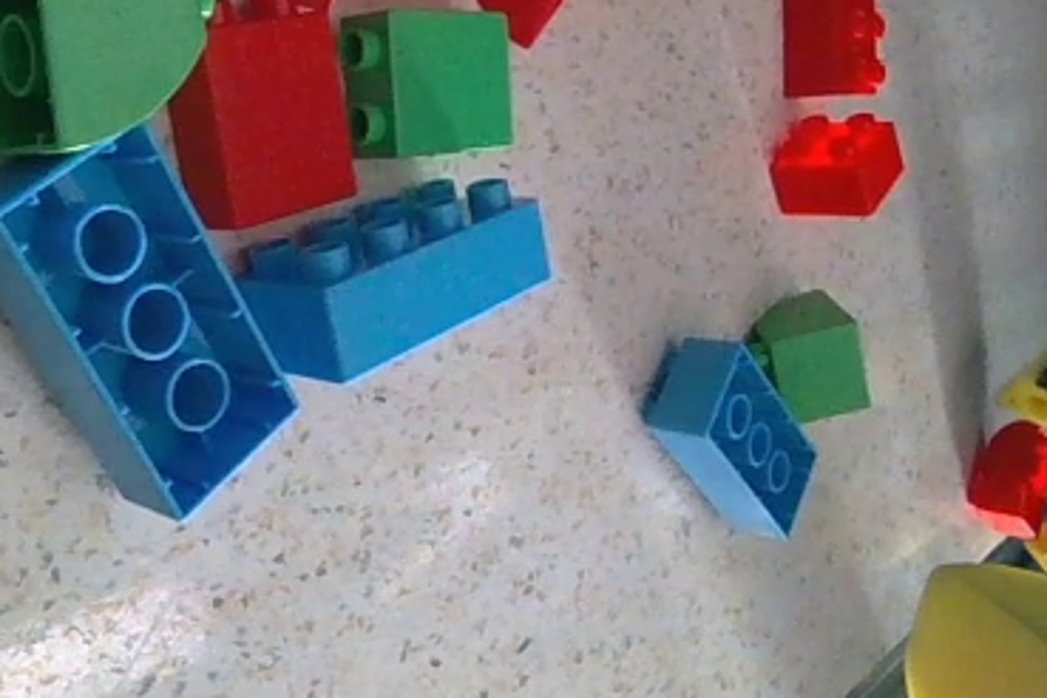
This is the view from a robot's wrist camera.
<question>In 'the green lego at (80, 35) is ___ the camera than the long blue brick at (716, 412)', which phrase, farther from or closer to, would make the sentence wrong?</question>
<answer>farther from</answer>
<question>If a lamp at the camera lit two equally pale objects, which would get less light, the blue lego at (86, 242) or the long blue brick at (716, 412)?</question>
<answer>the long blue brick</answer>
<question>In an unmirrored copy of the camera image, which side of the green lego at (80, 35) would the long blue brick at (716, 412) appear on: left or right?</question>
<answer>right</answer>
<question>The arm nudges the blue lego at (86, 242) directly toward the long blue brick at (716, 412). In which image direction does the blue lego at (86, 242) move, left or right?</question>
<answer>right</answer>
